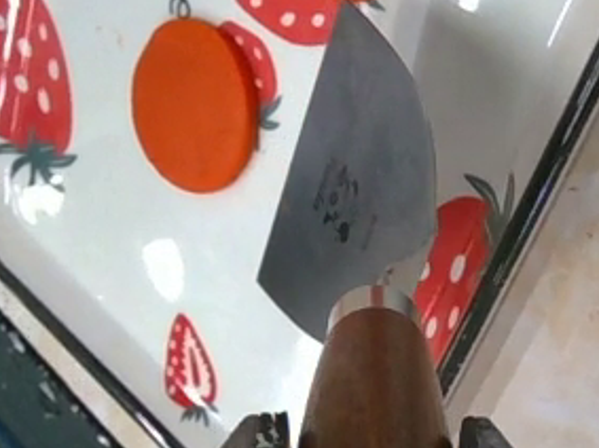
I need to know which is nearer the camera, the point at column 413, row 366 or the point at column 221, row 178.
Answer:
point at column 413, row 366
Is the camera closer to the point at column 53, row 218 than to the point at column 212, row 260?
Answer:
Nope
From the camera's point of view, which is nearer: the point at column 299, row 7 or the point at column 140, row 220?
Answer:
point at column 299, row 7
How far does the camera sit from the point at column 384, row 320? Use centimetres. Digits only.
Answer:
15.7
what's the real distance the point at column 140, row 220 to the point at column 299, row 7
Use centimetres. Digits only.
Answer:
12.3
How far does the point at column 221, row 178 sit from the point at column 413, row 366? Use centimetres. Digits only.
Answer:
20.6
